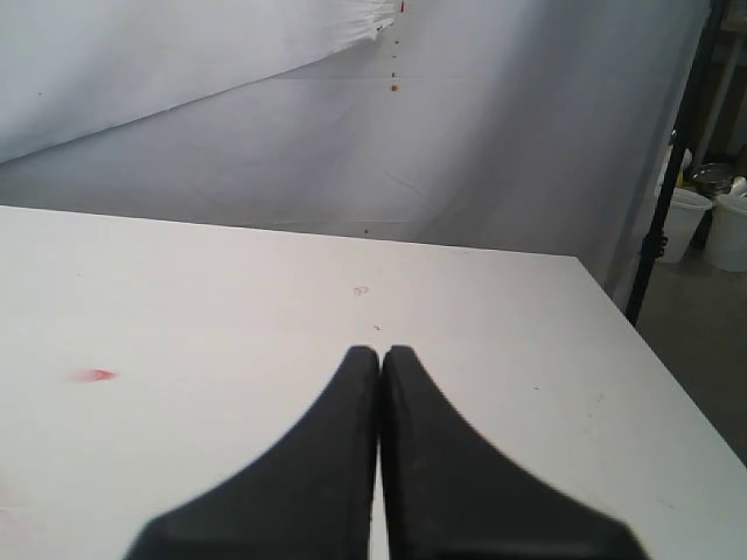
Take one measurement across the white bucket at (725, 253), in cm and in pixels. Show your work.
Actual size ≈ 33.5 cm
Opposite edges: (725, 195), (725, 270)
Size in the image = 270 − 195 = 75 px
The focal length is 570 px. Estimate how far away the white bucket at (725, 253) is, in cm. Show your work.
Depth = focal length × actual size ÷ size in the image = 570 × 33.5 ÷ 75 = 254.6 cm
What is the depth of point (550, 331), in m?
0.560
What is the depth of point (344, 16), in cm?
83.2
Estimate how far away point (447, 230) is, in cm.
101.9
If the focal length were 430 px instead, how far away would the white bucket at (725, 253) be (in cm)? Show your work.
Depth = focal length × actual size ÷ size in the image = 430 × 33.5 ÷ 75 = 192.1 cm
